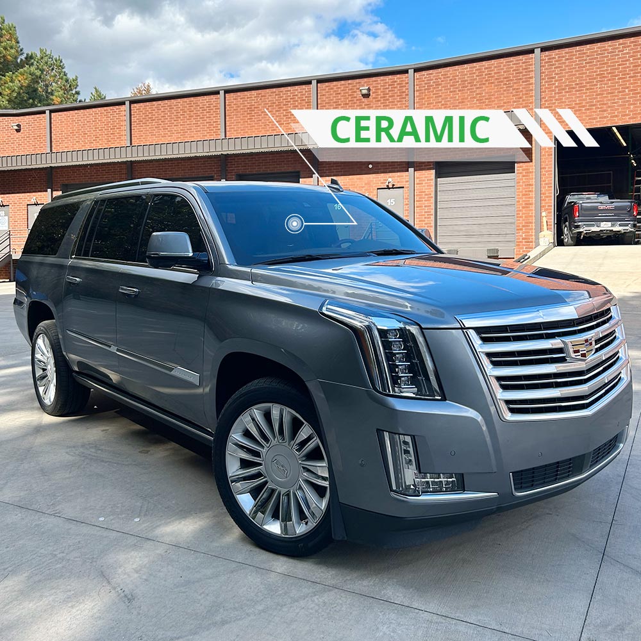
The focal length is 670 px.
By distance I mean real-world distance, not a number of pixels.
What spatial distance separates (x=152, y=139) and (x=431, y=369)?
26.9 meters

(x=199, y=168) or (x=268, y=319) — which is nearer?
(x=268, y=319)

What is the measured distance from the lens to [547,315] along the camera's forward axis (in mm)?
2895

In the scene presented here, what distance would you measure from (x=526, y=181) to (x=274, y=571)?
21.0 m

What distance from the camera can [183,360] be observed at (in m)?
3.86

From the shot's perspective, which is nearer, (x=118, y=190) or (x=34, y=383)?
(x=118, y=190)

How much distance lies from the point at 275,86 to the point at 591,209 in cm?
1230

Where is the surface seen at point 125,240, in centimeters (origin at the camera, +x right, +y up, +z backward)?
(-136, 56, -469)

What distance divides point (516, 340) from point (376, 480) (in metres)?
0.83

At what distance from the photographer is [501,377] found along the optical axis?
2752 millimetres

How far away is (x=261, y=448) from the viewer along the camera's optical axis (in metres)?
3.33

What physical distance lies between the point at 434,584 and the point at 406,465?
69 cm

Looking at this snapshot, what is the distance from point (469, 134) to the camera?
22688mm

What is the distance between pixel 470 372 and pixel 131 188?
3.17 metres

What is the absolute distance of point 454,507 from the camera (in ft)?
8.92

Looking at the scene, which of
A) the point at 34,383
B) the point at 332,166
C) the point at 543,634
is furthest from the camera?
the point at 332,166

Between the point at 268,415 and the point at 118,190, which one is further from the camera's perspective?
the point at 118,190

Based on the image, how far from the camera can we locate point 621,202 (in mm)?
21000

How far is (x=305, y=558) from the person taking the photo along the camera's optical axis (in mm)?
3262

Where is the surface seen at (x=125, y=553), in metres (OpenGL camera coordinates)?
(-0.97, -1.16, -3.33)

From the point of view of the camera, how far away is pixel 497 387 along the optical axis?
274 centimetres

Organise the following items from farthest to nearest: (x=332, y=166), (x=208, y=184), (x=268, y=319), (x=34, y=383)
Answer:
(x=332, y=166) > (x=34, y=383) > (x=208, y=184) > (x=268, y=319)

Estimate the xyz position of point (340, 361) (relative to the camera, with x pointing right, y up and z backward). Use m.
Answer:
(0.08, -0.17, -2.83)
